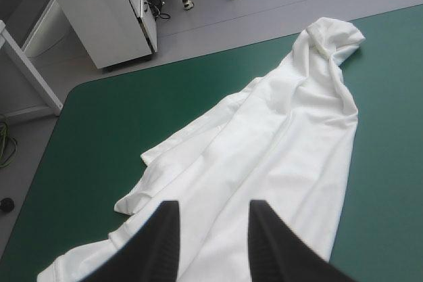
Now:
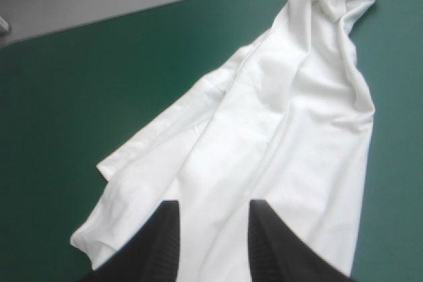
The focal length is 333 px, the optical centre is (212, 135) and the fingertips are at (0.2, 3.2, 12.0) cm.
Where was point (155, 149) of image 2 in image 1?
[186, 141]
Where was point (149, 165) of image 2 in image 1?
[180, 150]
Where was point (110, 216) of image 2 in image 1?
[148, 180]
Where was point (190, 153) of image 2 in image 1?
[213, 138]
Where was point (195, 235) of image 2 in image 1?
[213, 189]
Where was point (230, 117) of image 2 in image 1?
[245, 117]
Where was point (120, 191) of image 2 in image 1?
[157, 167]
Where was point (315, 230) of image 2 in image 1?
[310, 191]
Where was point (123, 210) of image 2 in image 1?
[159, 176]
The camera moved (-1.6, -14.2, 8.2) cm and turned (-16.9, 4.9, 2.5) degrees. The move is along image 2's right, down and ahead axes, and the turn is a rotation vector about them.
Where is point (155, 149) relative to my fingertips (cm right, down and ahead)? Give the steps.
In image 1: (186, 141)
Lens distortion: small
Without the rotation = (186, 141) rotated by (16.9, -4.9, -2.5) degrees = (153, 42)
Shift in y = 42 - 149 = -107 px
Pixels from centre = 42 - 135 = -93 px
Depth = (focal length · move down - pixels from centre · move ahead) / shift = (333 · (-14.2) - (-93) · 8.2) / (-107) = (-4728.6 - (-762.6)) / (-107) = -3966 / (-107) = 37.1 cm
Right of the camera = (x - centre x) · depth / focal length = (155 - 212) · 37.1 / 333 = -6.4 cm
Down from the camera = (y - centre y) · depth / focal length = (149 - 135) · 37.1 / 333 = 1.6 cm
From the fingertips = (right, down, depth) - fingertips = (-6.4, 1.6, 37.1) - (0.2, 3.2, 12.0) = (-6.6, -1.6, 25.1) cm
If I closed now, would that point be between the fingertips? no
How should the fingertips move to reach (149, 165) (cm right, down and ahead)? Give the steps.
In image 1: (180, 150)
Lens distortion: small
Without the rotation = (180, 150) rotated by (16.9, -4.9, -2.5) degrees = (148, 52)
Shift in y = 52 - 165 = -113 px
Pixels from centre = 52 - 135 = -83 px
Depth = (focal length · move down - pixels from centre · move ahead) / shift = (333 · (-14.2) - (-83) · 8.2) / (-113) = (-4728.6 - (-680.6)) / (-113) = -4048 / (-113) = 35.8 cm
Right of the camera = (x - centre x) · depth / focal length = (149 - 212) · 35.8 / 333 = -6.8 cm
Down from the camera = (y - centre y) · depth / focal length = (165 - 135) · 35.8 / 333 = 3.2 cm
From the fingertips = (right, down, depth) - fingertips = (-6.8, 3.2, 35.8) - (0.2, 3.2, 12.0) = (-7.0, 0.0, 23.8) cm
If I closed now, would that point be between the fingertips? no
